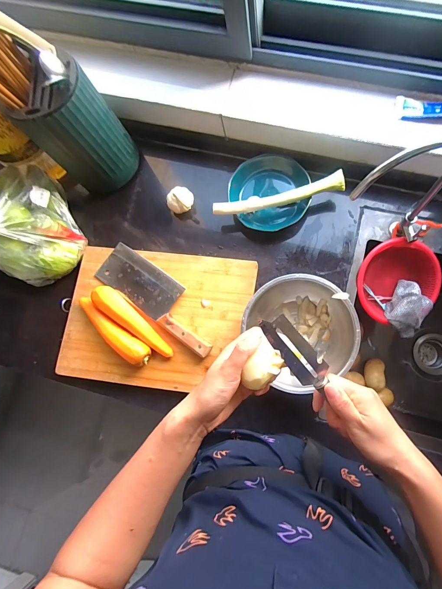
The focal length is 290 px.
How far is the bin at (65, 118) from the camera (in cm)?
56.5
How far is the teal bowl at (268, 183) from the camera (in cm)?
60.6
